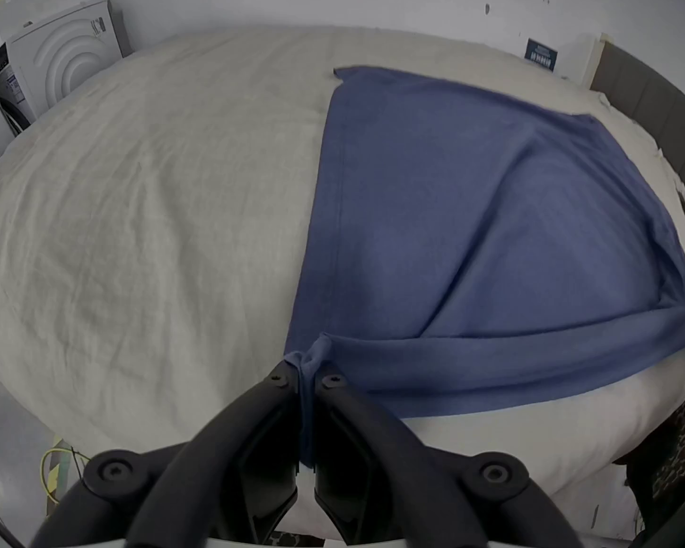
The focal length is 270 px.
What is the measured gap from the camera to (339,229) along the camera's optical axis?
6.68 inches

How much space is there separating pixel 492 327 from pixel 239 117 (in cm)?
30.0

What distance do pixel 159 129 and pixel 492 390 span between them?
39.0cm

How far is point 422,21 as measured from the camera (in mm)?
688

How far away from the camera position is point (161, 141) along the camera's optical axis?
0.715 ft

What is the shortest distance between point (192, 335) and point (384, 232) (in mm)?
131

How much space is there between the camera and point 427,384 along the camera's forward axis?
0.13 m

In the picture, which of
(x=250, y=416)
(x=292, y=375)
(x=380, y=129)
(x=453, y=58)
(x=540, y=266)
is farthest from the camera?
(x=453, y=58)

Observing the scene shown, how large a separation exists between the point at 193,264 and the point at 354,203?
116mm

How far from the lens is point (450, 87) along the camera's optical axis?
0.30 metres

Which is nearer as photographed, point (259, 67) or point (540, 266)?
point (540, 266)

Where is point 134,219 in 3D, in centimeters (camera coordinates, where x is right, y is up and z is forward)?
(-16.2, 3.9, 16.4)

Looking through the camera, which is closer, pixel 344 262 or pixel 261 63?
pixel 344 262

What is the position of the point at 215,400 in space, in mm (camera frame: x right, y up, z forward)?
(-60, -64, 114)

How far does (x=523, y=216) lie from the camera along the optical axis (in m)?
0.19

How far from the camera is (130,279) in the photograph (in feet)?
0.46

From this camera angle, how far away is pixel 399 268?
0.16 m

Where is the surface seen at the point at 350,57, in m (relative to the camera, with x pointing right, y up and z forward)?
(0.027, 0.373, 0.366)

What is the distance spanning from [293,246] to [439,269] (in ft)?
0.30

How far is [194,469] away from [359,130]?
26.2cm

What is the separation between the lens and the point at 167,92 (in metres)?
0.28

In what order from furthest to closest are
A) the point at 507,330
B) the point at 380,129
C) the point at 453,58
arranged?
the point at 453,58, the point at 380,129, the point at 507,330

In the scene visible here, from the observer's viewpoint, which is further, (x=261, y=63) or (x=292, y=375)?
(x=261, y=63)
